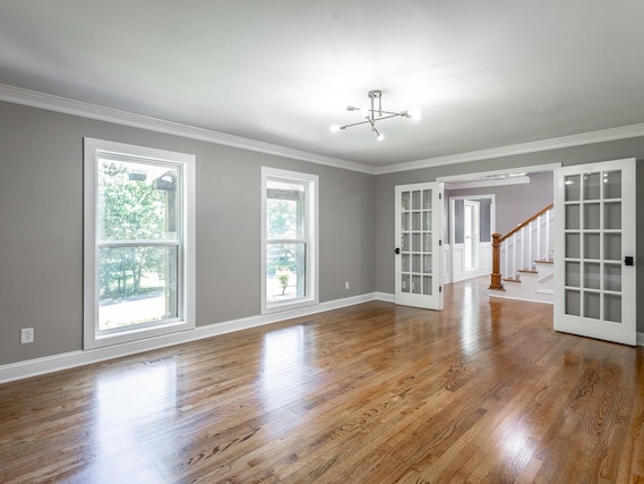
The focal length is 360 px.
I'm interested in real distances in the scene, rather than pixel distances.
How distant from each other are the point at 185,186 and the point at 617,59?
4092 mm

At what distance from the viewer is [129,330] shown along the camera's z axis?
12.7 ft

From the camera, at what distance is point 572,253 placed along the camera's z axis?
4.67 metres

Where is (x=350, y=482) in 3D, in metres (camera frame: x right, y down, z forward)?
(0.14, 1.23, 1.87)

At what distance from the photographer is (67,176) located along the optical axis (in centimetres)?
341

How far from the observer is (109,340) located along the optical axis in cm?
366

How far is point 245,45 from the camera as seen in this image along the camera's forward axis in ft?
7.88

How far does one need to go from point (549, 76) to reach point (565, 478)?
2.75 m

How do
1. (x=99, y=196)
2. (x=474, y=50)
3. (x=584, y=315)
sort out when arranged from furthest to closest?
(x=584, y=315) > (x=99, y=196) > (x=474, y=50)

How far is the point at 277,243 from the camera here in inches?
212

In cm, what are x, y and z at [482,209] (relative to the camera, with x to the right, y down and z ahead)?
(484, -99, 1102)

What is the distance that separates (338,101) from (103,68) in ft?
6.33

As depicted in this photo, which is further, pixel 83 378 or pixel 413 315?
pixel 413 315

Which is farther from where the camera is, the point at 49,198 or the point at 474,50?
the point at 49,198

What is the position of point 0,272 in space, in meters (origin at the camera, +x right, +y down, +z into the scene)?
(-2.74, 0.26, 3.07)

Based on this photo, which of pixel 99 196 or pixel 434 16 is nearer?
pixel 434 16

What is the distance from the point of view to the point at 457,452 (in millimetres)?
2130

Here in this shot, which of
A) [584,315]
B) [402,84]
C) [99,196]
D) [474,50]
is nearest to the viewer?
[474,50]

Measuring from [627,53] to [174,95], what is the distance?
349cm

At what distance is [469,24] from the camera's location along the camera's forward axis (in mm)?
2153

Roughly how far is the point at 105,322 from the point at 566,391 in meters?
4.31

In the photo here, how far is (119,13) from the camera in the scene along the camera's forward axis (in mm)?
2044

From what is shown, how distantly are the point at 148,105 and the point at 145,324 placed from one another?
232 cm
